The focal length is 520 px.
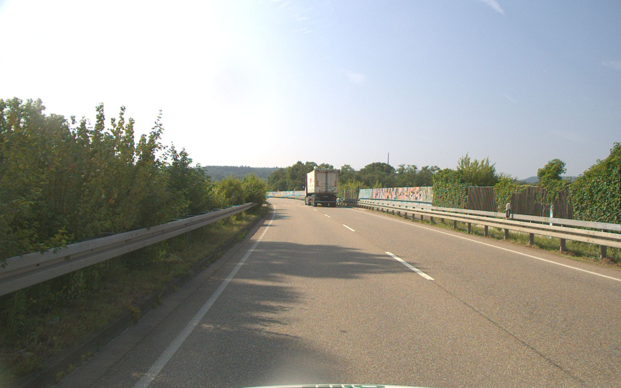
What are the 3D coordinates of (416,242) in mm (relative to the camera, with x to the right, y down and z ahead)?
(3284, 1603, 17008)

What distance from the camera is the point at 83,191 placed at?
6.32m

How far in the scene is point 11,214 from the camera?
12.3 feet

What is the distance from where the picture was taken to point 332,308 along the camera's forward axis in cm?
712

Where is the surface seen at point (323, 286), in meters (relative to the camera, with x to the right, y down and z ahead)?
(0.13, 1.52, 8.69)

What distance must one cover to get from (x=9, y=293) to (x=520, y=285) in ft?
25.3

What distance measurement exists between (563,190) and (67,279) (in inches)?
784

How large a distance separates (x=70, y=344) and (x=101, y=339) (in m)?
0.41

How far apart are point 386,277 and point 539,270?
143 inches

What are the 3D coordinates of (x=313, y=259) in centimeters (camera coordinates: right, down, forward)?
(-5, 154, 1241)

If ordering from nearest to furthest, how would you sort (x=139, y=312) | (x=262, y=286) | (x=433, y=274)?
(x=139, y=312) < (x=262, y=286) < (x=433, y=274)

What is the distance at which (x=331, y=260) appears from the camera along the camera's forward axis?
1221 cm

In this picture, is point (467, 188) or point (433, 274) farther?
point (467, 188)

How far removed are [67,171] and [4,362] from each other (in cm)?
304

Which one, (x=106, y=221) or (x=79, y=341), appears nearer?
(x=79, y=341)

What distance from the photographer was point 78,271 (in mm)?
5904

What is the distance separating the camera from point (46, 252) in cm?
476

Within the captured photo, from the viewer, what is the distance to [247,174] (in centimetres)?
3242

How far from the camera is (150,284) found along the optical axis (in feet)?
25.0

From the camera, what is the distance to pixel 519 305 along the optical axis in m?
7.38

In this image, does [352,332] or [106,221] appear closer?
[352,332]

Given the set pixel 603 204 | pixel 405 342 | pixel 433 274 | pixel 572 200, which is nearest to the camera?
pixel 405 342

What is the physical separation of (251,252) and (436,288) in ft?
20.3
